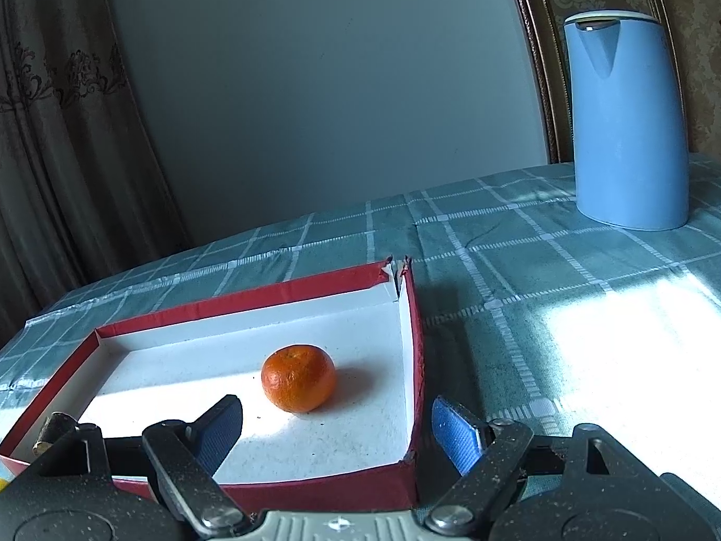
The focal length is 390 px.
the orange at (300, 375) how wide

0.044 m

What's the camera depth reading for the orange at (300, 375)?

0.218 m

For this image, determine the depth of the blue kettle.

0.273 m

